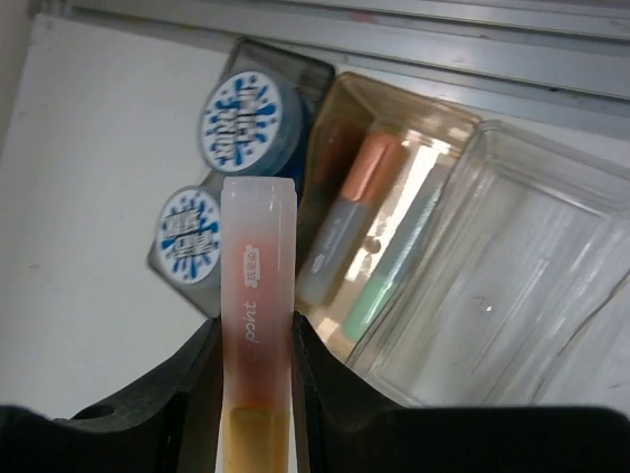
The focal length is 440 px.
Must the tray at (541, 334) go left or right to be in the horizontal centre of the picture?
left
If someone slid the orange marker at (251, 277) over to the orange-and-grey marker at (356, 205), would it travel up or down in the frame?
up
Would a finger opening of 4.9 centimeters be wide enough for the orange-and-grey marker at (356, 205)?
Yes.
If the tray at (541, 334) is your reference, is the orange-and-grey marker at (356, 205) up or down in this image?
up
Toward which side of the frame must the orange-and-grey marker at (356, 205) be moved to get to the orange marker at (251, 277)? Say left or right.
left
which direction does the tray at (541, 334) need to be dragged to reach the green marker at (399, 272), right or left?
left
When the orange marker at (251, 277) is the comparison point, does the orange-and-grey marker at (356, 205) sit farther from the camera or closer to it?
farther
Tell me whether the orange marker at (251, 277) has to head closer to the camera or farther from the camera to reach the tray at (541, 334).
farther
